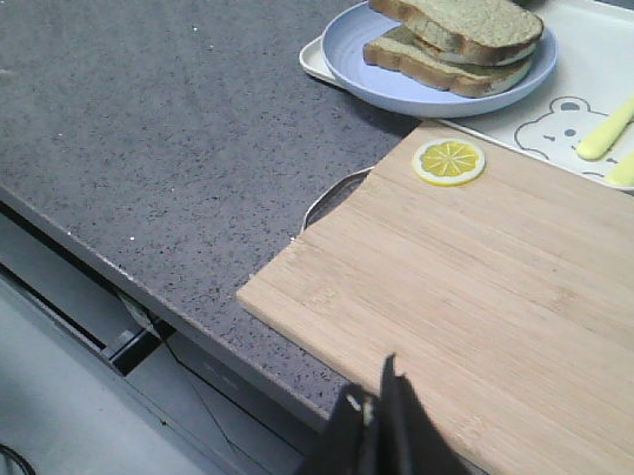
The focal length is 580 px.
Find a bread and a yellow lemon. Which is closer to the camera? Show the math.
Bread: pixel (395, 52), depth ~ 55.2 cm
Yellow lemon: pixel (447, 161), depth ~ 46.8 cm
Depths: 46.8 < 55.2
Answer: yellow lemon
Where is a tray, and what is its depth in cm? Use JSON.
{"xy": [541, 126], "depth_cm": 51.4}
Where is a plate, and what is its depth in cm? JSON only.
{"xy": [364, 85], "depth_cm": 55.6}
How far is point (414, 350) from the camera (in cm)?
36.0
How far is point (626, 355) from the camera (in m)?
0.35
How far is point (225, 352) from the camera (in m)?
0.40
